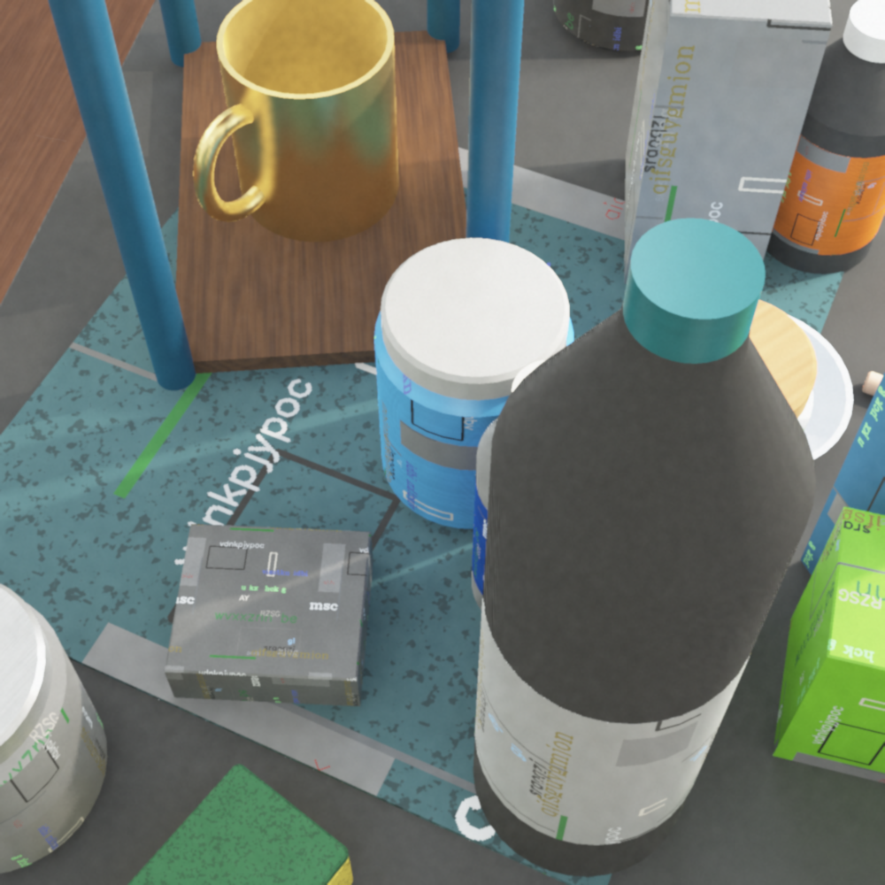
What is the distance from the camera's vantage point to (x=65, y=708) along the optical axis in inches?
19.61

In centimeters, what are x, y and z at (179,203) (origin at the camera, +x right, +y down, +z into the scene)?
(-14.1, -12.8, 72.8)

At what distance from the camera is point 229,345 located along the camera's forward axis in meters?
0.674

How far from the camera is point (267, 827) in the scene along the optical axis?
1.681 feet

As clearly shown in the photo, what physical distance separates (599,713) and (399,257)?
356 mm

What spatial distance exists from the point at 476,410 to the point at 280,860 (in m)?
0.189

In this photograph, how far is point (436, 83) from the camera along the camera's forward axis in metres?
0.782

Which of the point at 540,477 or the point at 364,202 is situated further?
the point at 364,202

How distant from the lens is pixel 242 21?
2.211 ft

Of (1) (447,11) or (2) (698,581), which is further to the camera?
(1) (447,11)

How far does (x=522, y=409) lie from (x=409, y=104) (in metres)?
0.451

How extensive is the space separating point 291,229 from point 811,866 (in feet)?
1.300

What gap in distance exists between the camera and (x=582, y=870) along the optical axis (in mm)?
530

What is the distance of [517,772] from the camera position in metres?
0.476

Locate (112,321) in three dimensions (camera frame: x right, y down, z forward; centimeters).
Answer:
(-16.9, -6.2, 69.5)

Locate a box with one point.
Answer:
[272,615]

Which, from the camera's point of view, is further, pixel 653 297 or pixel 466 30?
pixel 466 30

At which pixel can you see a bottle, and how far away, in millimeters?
(632, 555), 339 millimeters

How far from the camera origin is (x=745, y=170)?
636 millimetres
